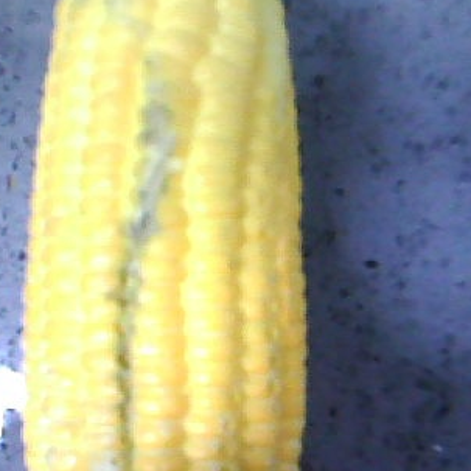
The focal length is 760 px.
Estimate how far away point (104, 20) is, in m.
0.11
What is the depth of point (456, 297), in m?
0.16
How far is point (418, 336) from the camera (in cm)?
16.2
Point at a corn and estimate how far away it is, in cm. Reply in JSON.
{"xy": [167, 268], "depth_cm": 10.6}
